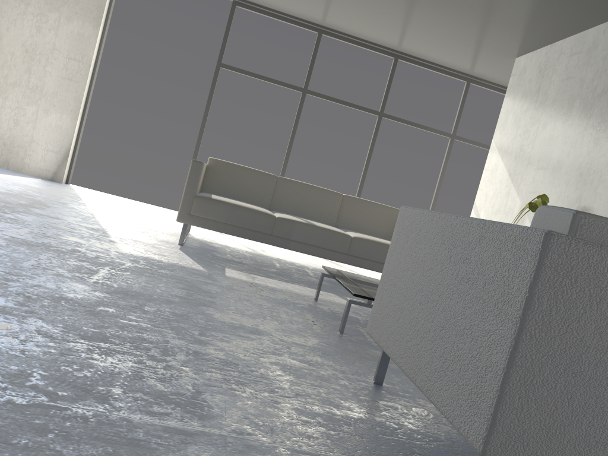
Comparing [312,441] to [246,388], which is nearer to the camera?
[312,441]

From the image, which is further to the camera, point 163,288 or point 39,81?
point 39,81

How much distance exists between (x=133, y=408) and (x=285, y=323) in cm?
113

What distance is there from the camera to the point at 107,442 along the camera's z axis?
0.98 meters

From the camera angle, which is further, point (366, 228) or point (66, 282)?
point (366, 228)

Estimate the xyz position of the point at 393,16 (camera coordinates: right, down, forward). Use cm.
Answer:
(89, -210, 521)

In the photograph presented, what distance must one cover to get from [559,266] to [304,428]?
691 mm

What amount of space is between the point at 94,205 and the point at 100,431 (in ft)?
12.5

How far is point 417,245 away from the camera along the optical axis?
1.51 m

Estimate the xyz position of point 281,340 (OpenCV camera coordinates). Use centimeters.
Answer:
(-9, 42, 196)

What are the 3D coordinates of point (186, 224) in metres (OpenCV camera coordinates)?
(-0.81, -0.03, 3.61)

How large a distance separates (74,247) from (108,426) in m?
1.77

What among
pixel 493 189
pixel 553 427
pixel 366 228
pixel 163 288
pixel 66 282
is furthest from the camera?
pixel 493 189

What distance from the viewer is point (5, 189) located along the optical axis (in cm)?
401

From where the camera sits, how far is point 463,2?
4.49 meters

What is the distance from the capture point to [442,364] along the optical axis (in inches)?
47.0

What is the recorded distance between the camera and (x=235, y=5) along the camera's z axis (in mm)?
5942

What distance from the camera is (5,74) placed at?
5.50 metres

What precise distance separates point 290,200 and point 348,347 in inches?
90.3

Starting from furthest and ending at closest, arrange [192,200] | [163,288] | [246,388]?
[192,200] → [163,288] → [246,388]

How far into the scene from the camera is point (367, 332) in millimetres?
1725

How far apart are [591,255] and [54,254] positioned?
7.05 feet

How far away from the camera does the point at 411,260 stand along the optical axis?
152cm
